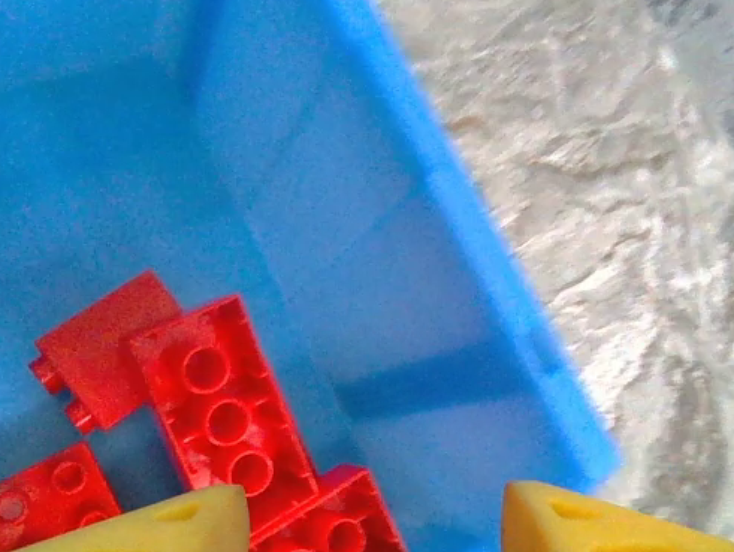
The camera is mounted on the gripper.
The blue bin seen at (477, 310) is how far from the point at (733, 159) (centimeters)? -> 33.1 cm.
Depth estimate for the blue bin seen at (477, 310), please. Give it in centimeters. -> 13.6 cm.
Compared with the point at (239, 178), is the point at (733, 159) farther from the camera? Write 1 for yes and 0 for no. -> 1
